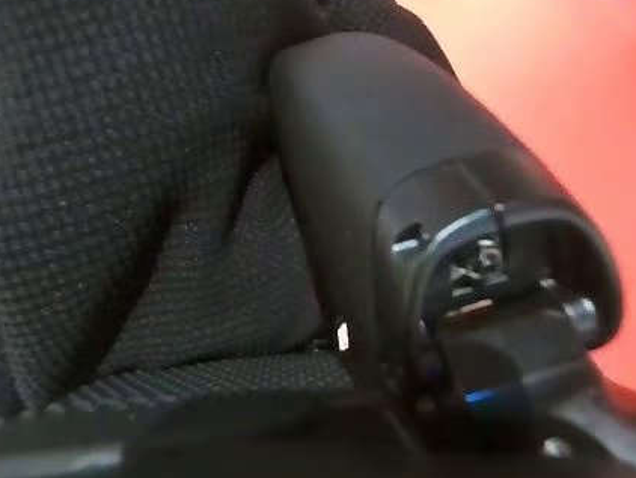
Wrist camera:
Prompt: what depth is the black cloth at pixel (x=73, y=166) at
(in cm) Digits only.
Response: 6.0

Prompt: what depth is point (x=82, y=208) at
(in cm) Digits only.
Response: 6.2

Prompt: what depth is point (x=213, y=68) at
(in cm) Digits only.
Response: 6.9

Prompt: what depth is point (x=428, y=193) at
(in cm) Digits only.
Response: 5.4

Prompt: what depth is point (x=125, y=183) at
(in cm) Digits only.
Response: 6.5

